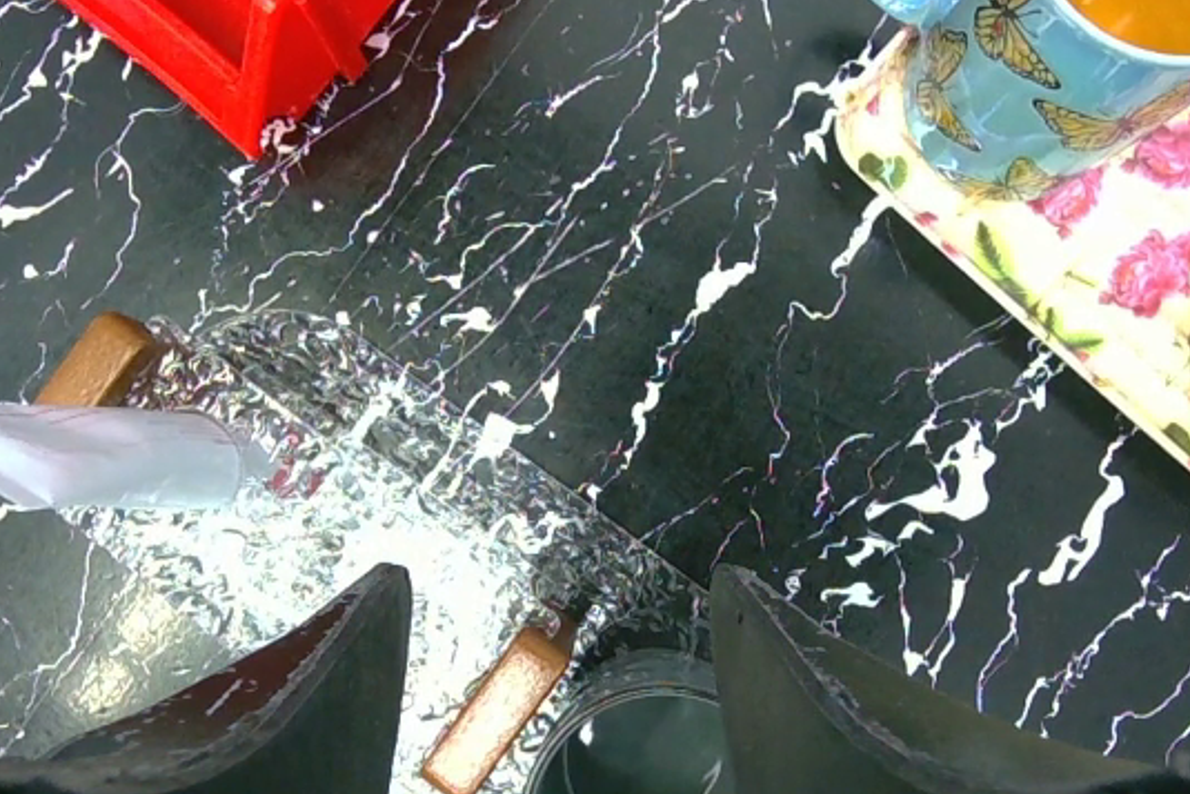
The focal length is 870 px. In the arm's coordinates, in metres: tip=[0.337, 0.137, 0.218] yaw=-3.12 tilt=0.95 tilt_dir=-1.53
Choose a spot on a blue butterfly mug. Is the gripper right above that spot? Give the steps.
Blue butterfly mug: pixel (1022, 94)
Where the gripper would land: (588, 565)
Gap right in the picture ~ 0.139 m
Gap up in the picture ~ 0.147 m
Picture right, in the arm's axes = (cos(yaw), sin(yaw)) = (cos(-3.12), sin(-3.12)) = (-1.000, -0.022)
Picture up, in the arm's axes = (-sin(yaw), cos(yaw)) = (0.022, -1.000)
Move = gap right * picture right + gap up * picture up = 0.139 * (-1.000, -0.022) + 0.147 * (0.022, -1.000) = (-0.136, -0.150) m
Goal = tip + move = (0.337, 0.137) + (-0.136, -0.150) = (0.201, -0.013) m
Distance to move = sqrt((-0.136)**2 + (-0.150)**2) = 0.202 m
Lined up (within 0.02 m)? 0.202 >= 0.02, so no
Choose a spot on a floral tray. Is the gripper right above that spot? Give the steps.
Floral tray: pixel (1111, 265)
Where the gripper would land: (588, 565)
Gap right in the picture ~ 0.211 m
Gap up in the picture ~ 0.116 m
Picture right, in the arm's axes = (cos(yaw), sin(yaw)) = (cos(-3.12), sin(-3.12)) = (-1.000, -0.022)
Picture up, in the arm's axes = (-sin(yaw), cos(yaw)) = (0.022, -1.000)
Move = gap right * picture right + gap up * picture up = 0.211 * (-1.000, -0.022) + 0.116 * (0.022, -1.000) = (-0.208, -0.121) m
Goal = tip + move = (0.337, 0.137) + (-0.208, -0.121) = (0.129, 0.016) m
Distance to move = sqrt((-0.208)**2 + (-0.121)**2) = 0.241 m
Lined up (within 0.02 m)? 0.241 >= 0.02, so no
